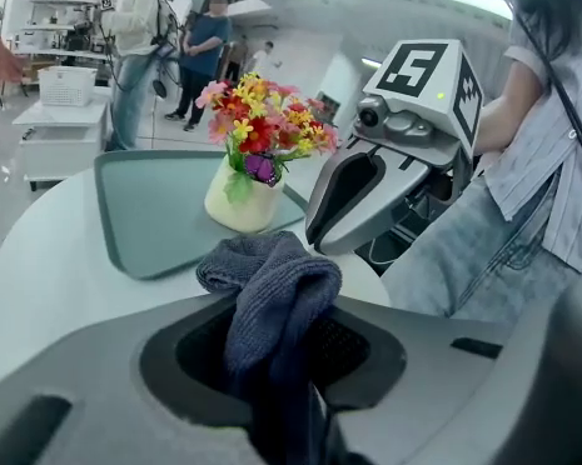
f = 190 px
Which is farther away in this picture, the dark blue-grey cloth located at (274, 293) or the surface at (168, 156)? The surface at (168, 156)
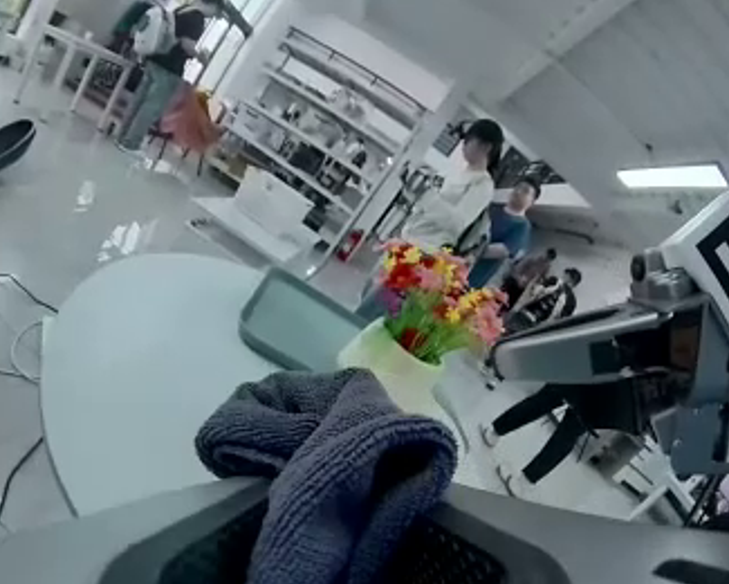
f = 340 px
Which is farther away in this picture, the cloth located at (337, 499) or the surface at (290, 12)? The surface at (290, 12)
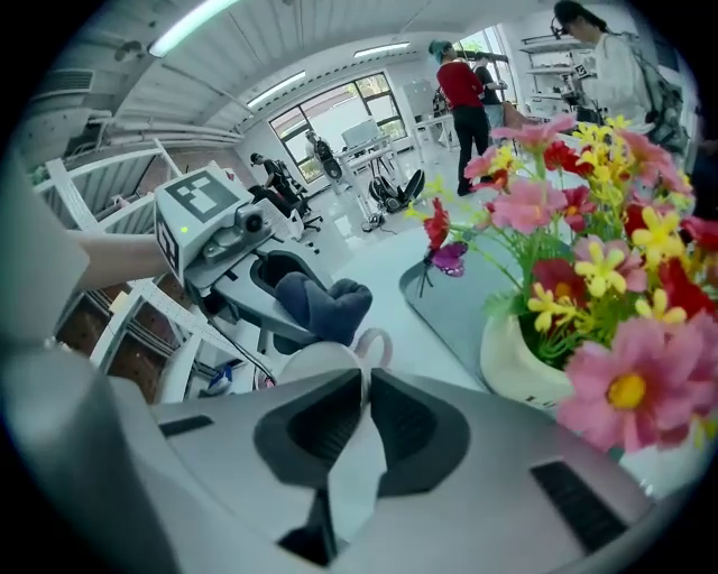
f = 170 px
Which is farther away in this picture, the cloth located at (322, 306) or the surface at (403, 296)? The surface at (403, 296)
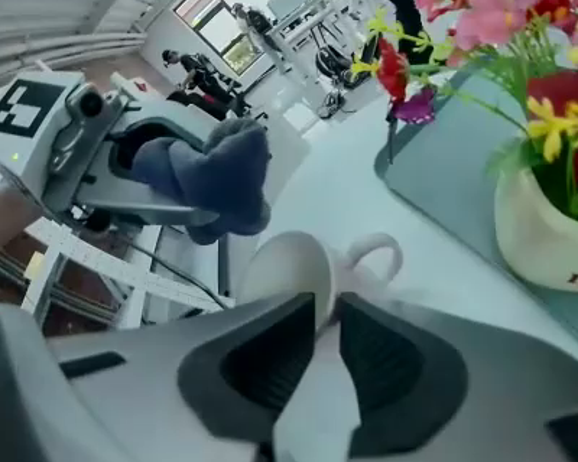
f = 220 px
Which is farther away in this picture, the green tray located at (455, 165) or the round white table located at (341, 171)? The round white table
